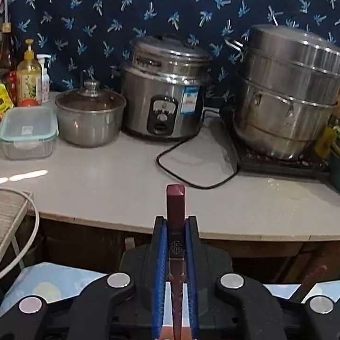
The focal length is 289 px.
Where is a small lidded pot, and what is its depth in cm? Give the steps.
Location: (91, 115)
Edges: (81, 147), (94, 81)
Size in pixels = sqrt((94 - 81)^2 + (147 - 81)^2) = 67 px
True size ≈ 17.0 cm
Distance from the camera = focal length * true size / size in pixels = 289 * 17.0 / 67 = 73.3 cm
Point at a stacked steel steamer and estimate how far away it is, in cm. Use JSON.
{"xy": [293, 89], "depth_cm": 62.4}
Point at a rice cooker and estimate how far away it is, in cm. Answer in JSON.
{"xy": [166, 89], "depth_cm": 70.9}
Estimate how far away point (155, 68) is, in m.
0.70
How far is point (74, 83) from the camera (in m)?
1.03
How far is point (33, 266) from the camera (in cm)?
42.1
